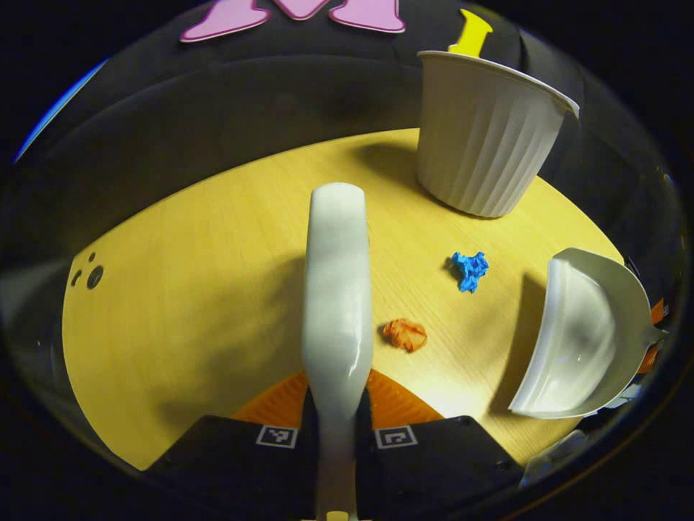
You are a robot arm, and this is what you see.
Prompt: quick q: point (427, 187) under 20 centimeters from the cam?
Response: Nope.

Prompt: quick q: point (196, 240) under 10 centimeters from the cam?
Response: Nope.

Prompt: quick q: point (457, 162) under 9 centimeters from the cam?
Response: Nope.

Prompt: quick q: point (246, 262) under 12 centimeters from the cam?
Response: Nope.

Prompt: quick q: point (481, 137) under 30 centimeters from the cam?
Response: Yep.

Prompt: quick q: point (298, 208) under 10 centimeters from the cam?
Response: Nope.

